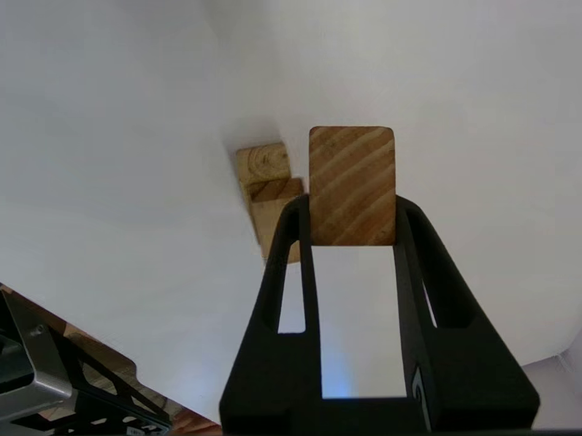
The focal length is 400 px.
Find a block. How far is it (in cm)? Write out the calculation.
Location: (351, 150)
Endpoints: (352, 126), (352, 245)
Size in pixels = 245 - 126 = 119 px
True size ≈ 3.3 cm
Distance = focal length · true size / size in pixels = 400 · 3.3 / 119 = 11.1 cm
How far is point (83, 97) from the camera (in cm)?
19.1
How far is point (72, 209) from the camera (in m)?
0.238
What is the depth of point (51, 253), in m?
0.261
